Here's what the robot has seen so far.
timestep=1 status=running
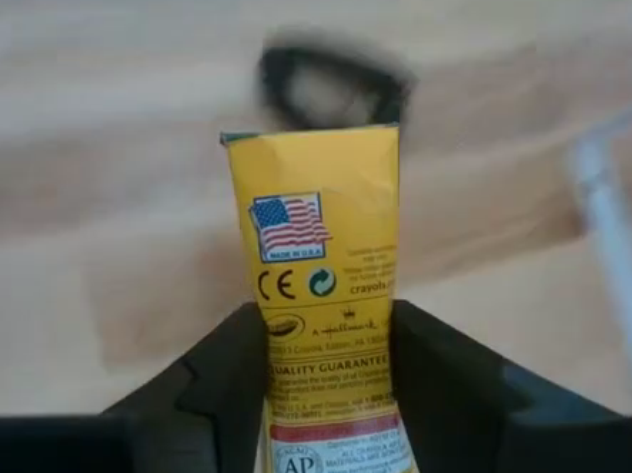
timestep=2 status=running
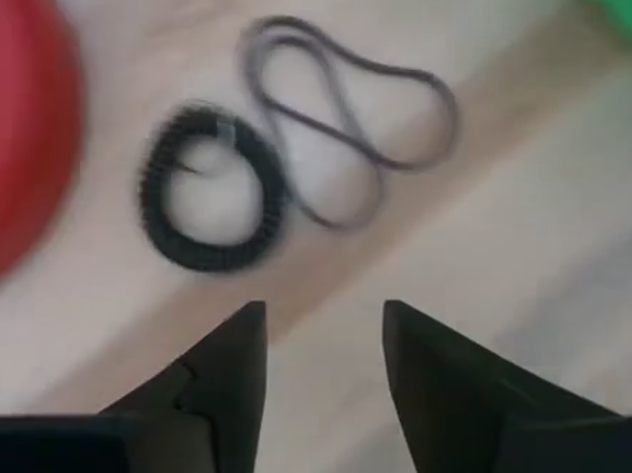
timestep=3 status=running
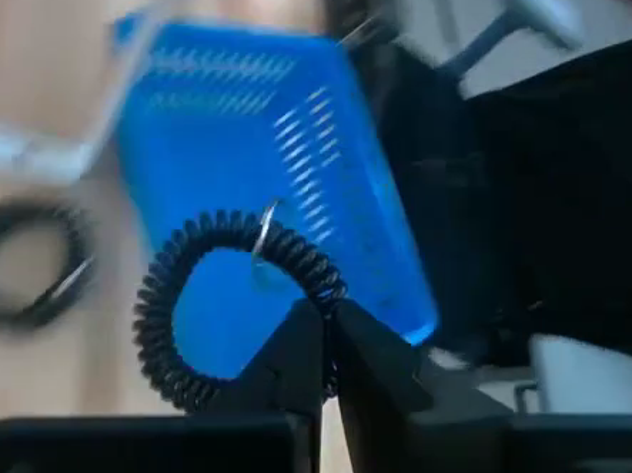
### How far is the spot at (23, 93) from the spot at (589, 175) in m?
Looks like 0.633 meters.

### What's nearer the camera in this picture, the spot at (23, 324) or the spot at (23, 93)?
That's the spot at (23, 324).

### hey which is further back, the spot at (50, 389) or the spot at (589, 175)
My answer is the spot at (589, 175).

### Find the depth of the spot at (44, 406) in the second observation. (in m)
Around 0.148 meters.

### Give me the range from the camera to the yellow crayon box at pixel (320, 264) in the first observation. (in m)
Around 0.094 meters.

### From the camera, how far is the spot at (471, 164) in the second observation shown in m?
About 0.154 meters.

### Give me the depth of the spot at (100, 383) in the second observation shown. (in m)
About 0.148 meters.

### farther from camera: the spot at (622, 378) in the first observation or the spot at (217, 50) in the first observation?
The spot at (622, 378) in the first observation, it's more distant.

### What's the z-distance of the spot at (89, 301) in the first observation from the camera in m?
Around 0.128 meters.

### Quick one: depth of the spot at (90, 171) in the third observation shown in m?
0.203 meters, roughly.

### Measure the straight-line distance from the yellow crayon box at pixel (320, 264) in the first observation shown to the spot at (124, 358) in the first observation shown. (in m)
Straight line: 0.072 meters.

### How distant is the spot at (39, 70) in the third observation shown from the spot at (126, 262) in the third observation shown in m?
Somewhere around 0.098 meters.

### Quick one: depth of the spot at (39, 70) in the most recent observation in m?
Roughly 0.203 meters from the viewpoint.

